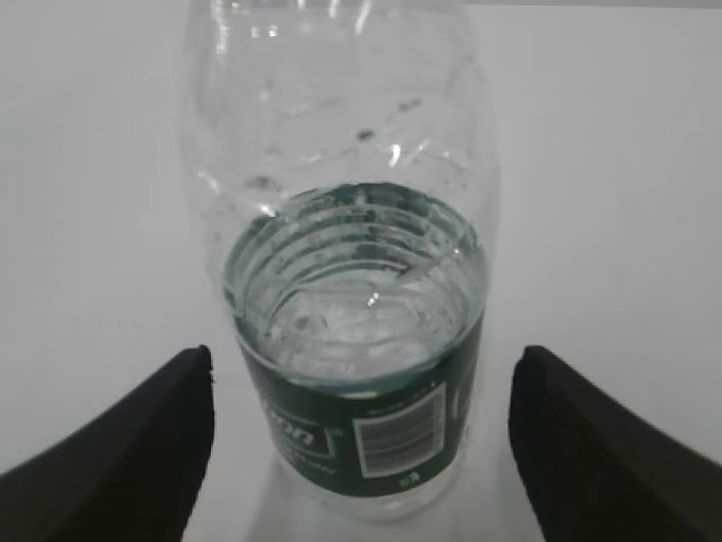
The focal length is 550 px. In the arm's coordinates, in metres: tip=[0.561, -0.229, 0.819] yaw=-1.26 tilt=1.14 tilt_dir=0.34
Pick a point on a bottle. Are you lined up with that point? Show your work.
Bottle: pixel (340, 157)
Where the gripper would land if lowered straight down: (368, 472)
Gap right in the picture ≈ -0.012 m
Gap up in the picture ≈ 0.167 m
Picture right, in the arm's axes = (cos(yaw), sin(yaw)) = (cos(-1.26), sin(-1.26)) = (0.306, -0.952)
Picture up, in the arm's axes = (-sin(yaw), cos(yaw)) = (0.952, 0.306)
Move = gap right * picture right + gap up * picture up = -0.012 * (0.306, -0.952) + 0.167 * (0.952, 0.306) = (0.155, 0.063) m
Target = tip + move = (0.561, -0.229) + (0.155, 0.063) = (0.716, -0.166) m
Length of the move = sqrt(0.155^2 + 0.063^2) = 0.167 m
Lined up (within 0.02 m)? 0.167 >= 0.02, so no
